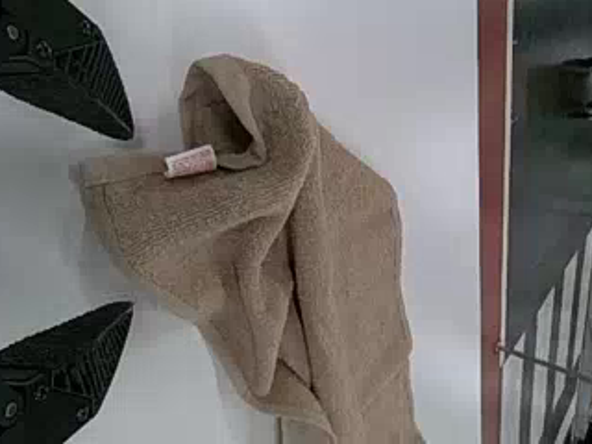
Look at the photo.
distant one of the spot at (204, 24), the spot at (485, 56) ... the spot at (485, 56)
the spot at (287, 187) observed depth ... 227mm
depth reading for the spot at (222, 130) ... 251mm
